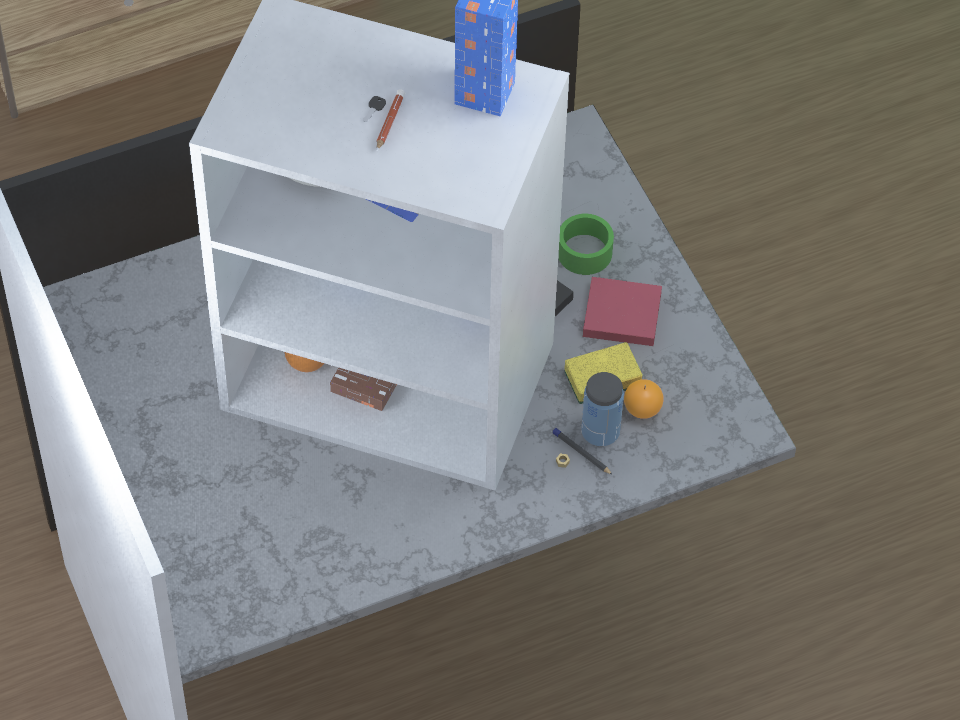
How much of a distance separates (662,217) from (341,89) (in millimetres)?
1958

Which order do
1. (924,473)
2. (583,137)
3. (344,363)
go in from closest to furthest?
1. (344,363)
2. (583,137)
3. (924,473)

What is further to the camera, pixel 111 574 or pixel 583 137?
pixel 583 137

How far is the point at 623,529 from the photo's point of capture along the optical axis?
17.854ft

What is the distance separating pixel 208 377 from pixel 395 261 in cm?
56.8

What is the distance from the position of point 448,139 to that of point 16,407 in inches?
74.59

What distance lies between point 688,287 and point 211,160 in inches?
39.11

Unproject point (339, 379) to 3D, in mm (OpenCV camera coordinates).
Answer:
(-227, 31, 4497)

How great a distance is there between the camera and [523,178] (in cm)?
392.1

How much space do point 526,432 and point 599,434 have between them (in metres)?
0.125

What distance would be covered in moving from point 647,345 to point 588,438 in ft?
0.719

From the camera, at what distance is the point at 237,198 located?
4177 millimetres

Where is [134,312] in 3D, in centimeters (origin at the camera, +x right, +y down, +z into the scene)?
(-57.3, -7.9, 462.3)

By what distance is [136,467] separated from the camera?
4.452 metres

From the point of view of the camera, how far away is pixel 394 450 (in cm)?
445.7

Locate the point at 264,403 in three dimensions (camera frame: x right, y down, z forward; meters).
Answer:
(-0.348, 0.070, 4.504)

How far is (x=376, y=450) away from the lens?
4.458 m

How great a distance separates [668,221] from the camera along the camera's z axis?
587.1cm

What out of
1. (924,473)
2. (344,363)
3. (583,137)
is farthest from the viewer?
(924,473)

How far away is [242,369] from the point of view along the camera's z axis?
451.4 cm

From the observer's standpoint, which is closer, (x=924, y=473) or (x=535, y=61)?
(x=535, y=61)

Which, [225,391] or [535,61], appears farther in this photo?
[535,61]

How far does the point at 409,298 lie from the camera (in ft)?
13.391
